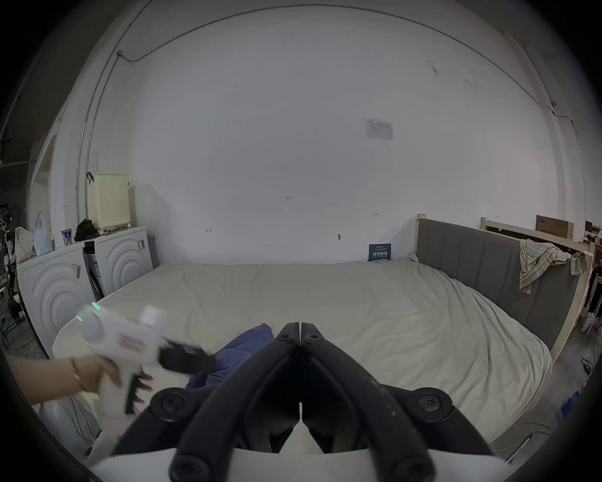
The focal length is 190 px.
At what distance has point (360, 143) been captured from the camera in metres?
1.169

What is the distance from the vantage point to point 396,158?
1171 millimetres

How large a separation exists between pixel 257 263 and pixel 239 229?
283 millimetres

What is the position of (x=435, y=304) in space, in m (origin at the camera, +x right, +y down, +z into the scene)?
(0.543, 0.255, 0.597)

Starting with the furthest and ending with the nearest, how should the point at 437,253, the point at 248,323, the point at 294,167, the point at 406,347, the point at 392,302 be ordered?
the point at 294,167
the point at 437,253
the point at 392,302
the point at 248,323
the point at 406,347

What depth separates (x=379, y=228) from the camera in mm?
1273

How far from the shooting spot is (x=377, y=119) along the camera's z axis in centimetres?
112.0

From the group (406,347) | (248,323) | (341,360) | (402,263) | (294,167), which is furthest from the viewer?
(294,167)

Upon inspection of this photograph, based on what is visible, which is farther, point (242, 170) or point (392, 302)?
point (242, 170)

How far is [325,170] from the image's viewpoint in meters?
1.220

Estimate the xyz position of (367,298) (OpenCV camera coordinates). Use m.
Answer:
(0.284, 0.248, 0.743)

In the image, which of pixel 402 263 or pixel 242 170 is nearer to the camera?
pixel 402 263

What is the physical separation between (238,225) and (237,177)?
356 millimetres

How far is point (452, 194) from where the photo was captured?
1181 millimetres

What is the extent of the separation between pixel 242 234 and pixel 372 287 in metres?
0.956

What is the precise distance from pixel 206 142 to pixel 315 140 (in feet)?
2.749

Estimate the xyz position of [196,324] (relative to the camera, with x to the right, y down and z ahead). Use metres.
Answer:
(-0.390, 0.306, 0.579)

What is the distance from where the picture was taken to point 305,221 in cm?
129.0

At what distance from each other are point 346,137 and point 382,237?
76.3cm

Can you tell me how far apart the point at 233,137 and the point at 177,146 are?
538mm

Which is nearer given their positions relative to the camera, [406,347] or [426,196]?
[406,347]

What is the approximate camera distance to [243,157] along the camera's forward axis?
4.014 feet

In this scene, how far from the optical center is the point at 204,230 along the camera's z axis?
1339 mm
